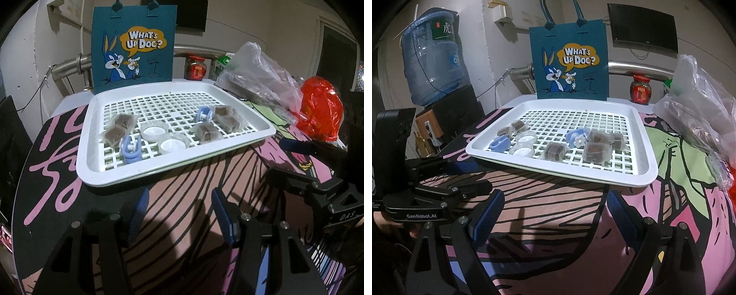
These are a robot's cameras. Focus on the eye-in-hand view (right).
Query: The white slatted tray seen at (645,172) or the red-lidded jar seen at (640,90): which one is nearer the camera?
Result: the white slatted tray
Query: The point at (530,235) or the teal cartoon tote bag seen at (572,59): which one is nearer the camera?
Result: the point at (530,235)
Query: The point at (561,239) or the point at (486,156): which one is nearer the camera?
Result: the point at (561,239)
